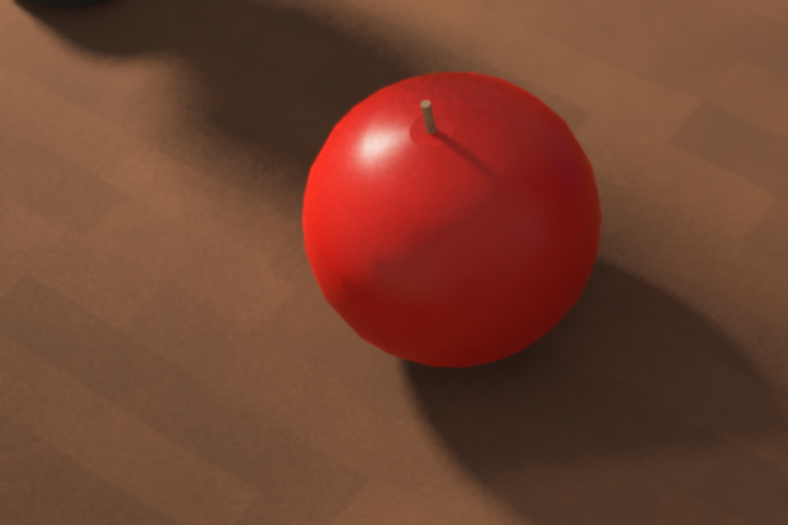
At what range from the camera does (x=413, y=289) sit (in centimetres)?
48.7

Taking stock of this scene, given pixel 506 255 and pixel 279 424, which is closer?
pixel 506 255

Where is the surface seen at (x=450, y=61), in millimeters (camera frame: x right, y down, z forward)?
(18, -63, 607)

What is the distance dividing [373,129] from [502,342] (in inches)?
2.54

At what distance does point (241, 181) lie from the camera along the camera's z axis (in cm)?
59.0

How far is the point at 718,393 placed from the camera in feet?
1.70

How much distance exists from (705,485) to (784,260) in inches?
2.98

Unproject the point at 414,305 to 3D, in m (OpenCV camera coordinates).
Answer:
(0.005, 0.011, 0.489)

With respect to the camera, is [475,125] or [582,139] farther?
[582,139]

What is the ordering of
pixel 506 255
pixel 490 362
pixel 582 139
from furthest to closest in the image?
pixel 582 139 → pixel 490 362 → pixel 506 255

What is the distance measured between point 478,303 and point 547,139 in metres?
0.05

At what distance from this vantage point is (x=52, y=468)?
0.54 meters

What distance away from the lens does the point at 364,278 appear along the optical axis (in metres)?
0.49

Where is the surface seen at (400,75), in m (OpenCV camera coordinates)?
(0.002, -0.059, 0.606)

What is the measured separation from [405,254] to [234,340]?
0.292ft

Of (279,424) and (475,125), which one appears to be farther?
(279,424)

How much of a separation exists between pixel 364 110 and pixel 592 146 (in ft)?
0.32

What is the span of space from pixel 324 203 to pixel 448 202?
3.6 cm

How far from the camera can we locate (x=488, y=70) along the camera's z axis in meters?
0.60

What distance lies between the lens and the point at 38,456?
541mm

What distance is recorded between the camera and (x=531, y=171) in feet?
1.60

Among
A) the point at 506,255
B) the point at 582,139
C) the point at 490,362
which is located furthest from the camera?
the point at 582,139

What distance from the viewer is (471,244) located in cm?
48.2
